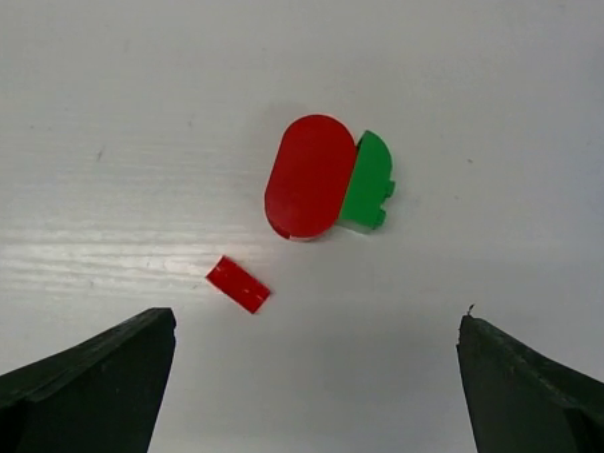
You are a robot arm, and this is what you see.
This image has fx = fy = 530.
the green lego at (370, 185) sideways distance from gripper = Right by 2.3 centimetres.
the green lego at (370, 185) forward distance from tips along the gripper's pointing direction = 11.8 centimetres.
